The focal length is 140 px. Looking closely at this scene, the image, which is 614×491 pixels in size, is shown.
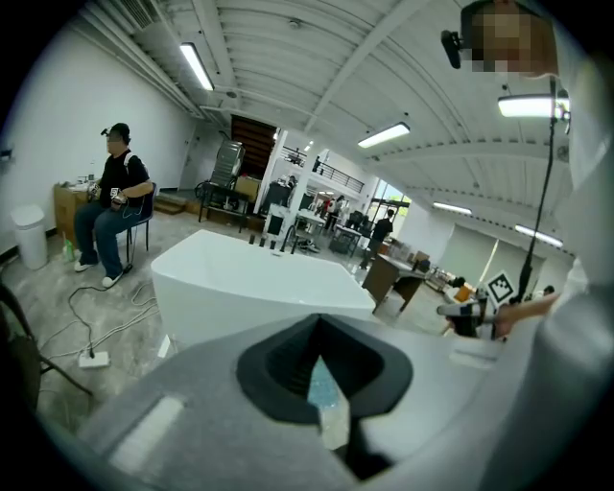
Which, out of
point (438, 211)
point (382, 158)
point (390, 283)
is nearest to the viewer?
point (390, 283)

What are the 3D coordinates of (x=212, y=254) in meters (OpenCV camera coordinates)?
(-0.816, 0.084, 1.054)

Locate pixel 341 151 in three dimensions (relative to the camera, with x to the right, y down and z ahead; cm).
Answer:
(91.5, -291.1, 406.0)

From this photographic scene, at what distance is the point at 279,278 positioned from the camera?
44.00 inches

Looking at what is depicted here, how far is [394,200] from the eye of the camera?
6.540 m

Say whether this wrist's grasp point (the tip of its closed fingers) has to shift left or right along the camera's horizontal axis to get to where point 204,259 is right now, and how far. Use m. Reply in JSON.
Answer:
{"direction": "left", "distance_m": 0.815}

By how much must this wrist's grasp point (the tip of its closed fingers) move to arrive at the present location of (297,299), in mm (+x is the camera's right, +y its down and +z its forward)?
(-103, 324, 838)

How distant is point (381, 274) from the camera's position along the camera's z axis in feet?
7.450

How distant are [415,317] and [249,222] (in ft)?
15.691

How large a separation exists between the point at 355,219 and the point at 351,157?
2.449 metres

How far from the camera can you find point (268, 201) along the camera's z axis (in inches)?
168.52

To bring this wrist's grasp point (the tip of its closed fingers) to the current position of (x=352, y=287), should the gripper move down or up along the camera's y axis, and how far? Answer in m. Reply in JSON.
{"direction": "down", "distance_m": 0.381}

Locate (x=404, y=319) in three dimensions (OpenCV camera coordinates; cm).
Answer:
(176.2, 144.3, 230.7)

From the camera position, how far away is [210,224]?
330.0 centimetres

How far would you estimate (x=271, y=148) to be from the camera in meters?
4.489

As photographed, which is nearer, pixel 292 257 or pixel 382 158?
pixel 292 257

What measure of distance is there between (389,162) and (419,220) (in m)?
4.689

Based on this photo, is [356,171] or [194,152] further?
[356,171]

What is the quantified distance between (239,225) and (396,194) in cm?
713.5

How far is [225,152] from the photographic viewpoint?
3413mm

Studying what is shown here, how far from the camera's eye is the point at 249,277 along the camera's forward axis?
98.1cm

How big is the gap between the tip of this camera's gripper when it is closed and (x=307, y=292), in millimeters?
1018

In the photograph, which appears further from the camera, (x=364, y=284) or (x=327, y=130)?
(x=327, y=130)

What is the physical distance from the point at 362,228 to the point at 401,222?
10.721 feet

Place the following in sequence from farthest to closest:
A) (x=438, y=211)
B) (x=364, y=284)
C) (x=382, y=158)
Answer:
(x=438, y=211)
(x=382, y=158)
(x=364, y=284)

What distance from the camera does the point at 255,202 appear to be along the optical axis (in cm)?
415.4

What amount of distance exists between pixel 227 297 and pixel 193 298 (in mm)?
235
